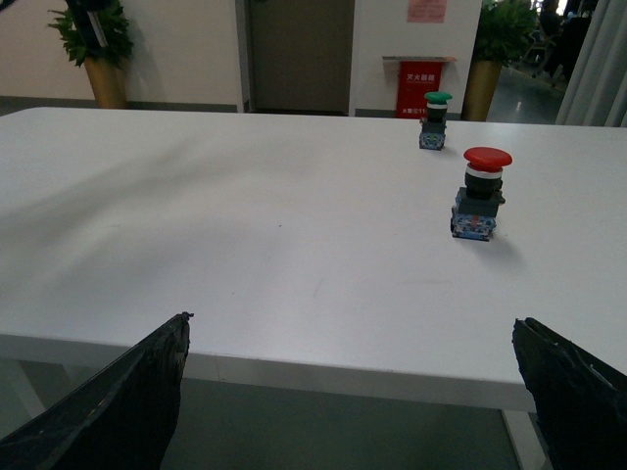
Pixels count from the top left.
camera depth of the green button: 55 cm
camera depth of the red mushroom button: 32 cm
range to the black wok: not in view
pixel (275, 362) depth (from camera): 23 cm
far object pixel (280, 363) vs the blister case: not in view
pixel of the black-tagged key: not in view
